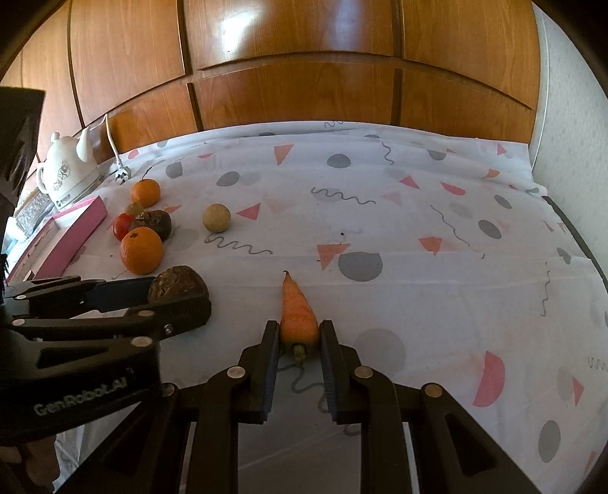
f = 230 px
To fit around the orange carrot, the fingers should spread 18 mm.
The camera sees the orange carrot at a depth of 115 mm.
